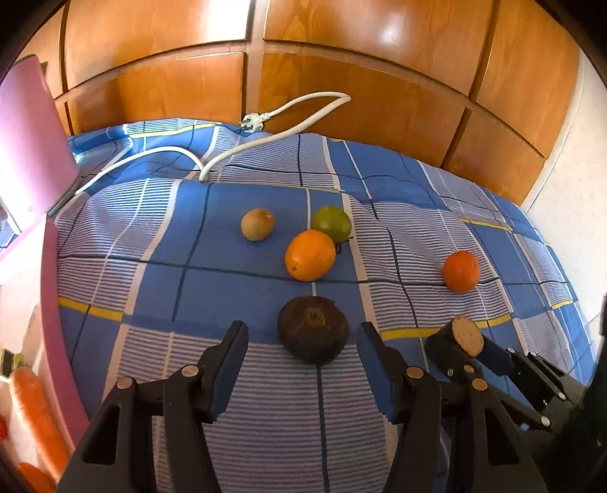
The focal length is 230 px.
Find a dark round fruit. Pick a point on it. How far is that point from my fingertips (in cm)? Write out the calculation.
Where the fingertips would meet: at (300, 324), depth: about 13.1 cm
Dark round fruit: at (313, 334), depth: about 12.5 cm
Forward = object depth - fingertip depth = 12.5 - 13.1 = -0.6 cm
Right of the fingertips: about 0.7 cm
Down from the fingertips: about 0.4 cm
Total distance = sqrt(forward^2 + right^2 + down^2) = sqrt((-0.6)^2 + 0.7^2 + 0.4^2) = 1.0 cm
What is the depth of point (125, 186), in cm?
19.8
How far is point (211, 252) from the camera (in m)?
0.17
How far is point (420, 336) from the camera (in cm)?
15.2
